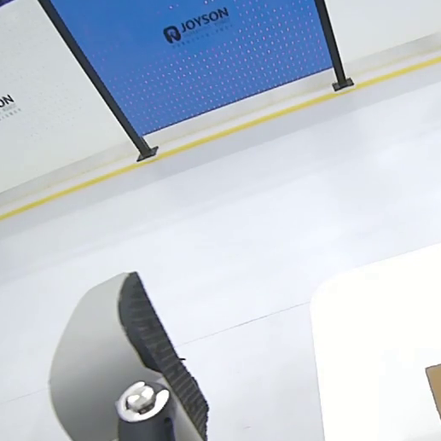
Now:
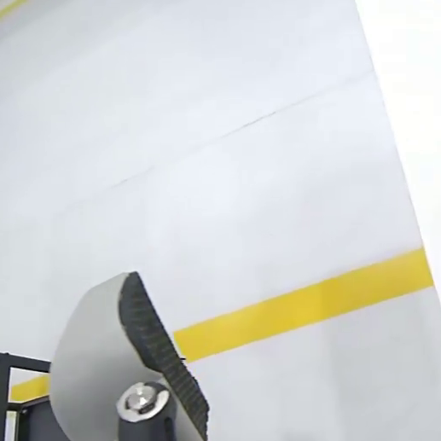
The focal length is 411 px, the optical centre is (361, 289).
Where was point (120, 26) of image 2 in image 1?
[142, 229]
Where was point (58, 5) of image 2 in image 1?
[91, 204]
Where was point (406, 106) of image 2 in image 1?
[331, 410]
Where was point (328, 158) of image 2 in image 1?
[303, 360]
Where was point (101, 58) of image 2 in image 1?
[119, 253]
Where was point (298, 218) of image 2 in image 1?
[271, 414]
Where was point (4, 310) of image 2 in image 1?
out of view
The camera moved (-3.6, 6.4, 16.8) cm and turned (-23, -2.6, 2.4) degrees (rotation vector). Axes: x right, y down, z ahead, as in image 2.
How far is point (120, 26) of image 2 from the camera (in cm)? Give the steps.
Match in image 1: (142, 229)
Lens distortion: too large to triangulate
Depth: about 167.4 cm
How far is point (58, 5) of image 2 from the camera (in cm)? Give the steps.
Match in image 1: (91, 204)
Lens distortion: too large to triangulate
Depth: about 192.6 cm
